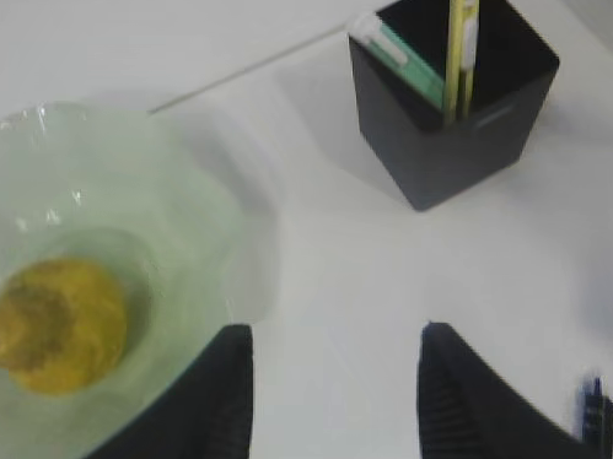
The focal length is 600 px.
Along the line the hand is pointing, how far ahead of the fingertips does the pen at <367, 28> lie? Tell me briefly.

Something like 20.5cm.

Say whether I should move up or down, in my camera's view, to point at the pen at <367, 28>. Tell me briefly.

I'd say up.

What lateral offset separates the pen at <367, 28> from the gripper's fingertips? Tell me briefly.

Around 1.8cm to the right.

